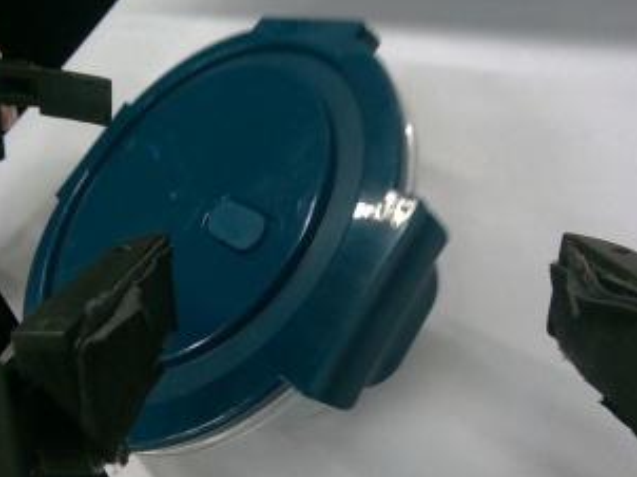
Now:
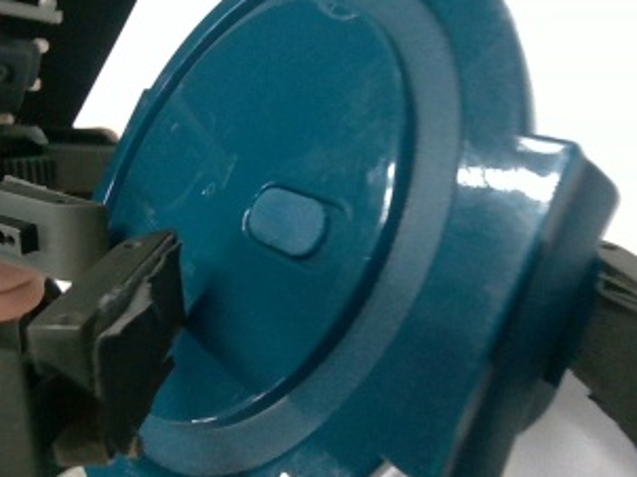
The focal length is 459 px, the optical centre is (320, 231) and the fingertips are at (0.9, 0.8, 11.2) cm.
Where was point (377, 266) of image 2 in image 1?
[295, 262]
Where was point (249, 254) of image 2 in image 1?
[205, 245]
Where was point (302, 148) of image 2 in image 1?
[255, 175]
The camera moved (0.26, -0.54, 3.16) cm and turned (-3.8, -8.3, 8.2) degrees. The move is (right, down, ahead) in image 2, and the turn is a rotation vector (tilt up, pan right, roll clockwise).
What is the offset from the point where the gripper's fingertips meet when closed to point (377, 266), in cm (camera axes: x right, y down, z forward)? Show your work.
Same point in image 1: (295, 262)
Lens distortion: small
With the camera's turn undone = (295, 262) rotated by (3.8, 8.3, -8.2) degrees = (364, 230)
Disparity in y = 230 − 266 = -36 px
Pixels from centre = 230 − 231 = -1 px
Depth = (focal length × move down − pixels from centre × move ahead) ÷ disparity = (459 × (-0.54) − (-1) × 3.16) ÷ (-36) = (-247.86 − (-3.16)) ÷ (-36) = -244.7 ÷ (-36) = 6.8 cm
Right of the camera = (x − centre x) × depth ÷ focal length = (377 − 320) × 6.8 ÷ 459 = 0.8 cm
Down from the camera = (y − centre y) × depth ÷ focal length = (266 − 231) × 6.8 ÷ 459 = 0.5 cm
From the fingertips = (right, down, depth) − fingertips = (0.8, 0.5, 6.8) − (0.9, 0.8, 11.2) = (-0.1, -0.3, -4.4) cm
Between the fingers? maybe
